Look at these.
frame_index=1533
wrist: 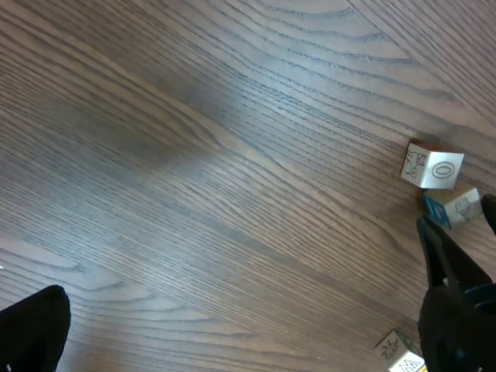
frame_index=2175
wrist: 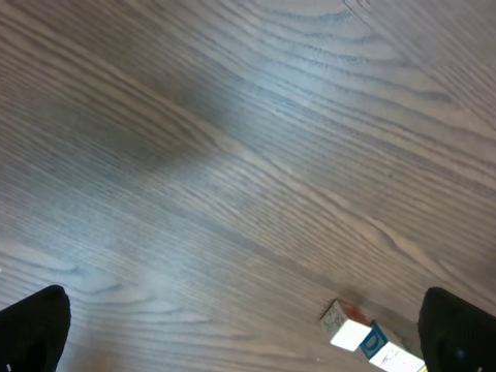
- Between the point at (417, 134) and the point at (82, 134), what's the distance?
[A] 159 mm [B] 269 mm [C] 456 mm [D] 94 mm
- B
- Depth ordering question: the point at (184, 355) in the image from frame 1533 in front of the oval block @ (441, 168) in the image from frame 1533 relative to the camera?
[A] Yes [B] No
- B
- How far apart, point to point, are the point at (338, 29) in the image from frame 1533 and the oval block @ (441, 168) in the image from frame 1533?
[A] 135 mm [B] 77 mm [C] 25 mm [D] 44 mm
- A
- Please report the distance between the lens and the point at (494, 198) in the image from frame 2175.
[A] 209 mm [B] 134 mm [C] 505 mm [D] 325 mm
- D
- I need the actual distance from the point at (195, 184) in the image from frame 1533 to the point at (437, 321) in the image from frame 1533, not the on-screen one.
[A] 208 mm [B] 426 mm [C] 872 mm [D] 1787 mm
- A
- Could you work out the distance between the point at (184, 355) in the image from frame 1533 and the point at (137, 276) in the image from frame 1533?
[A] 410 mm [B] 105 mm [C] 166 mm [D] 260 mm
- B
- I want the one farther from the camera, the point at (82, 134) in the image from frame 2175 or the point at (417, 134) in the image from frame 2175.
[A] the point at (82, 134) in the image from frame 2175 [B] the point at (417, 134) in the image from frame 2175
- B
